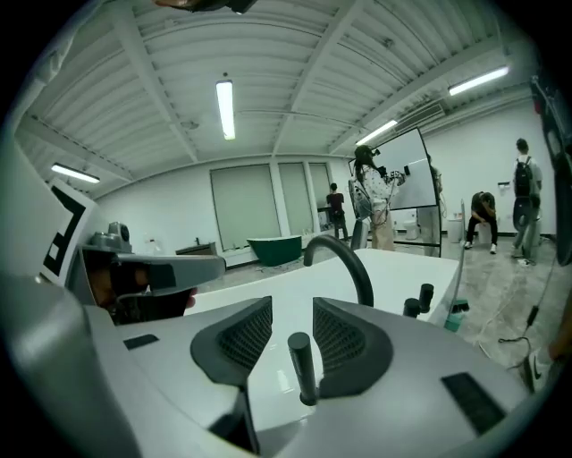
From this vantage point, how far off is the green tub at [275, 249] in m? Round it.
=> 3.5 metres.
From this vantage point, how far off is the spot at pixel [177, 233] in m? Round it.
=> 3.5 metres.
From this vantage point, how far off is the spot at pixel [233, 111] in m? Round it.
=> 2.1 metres.
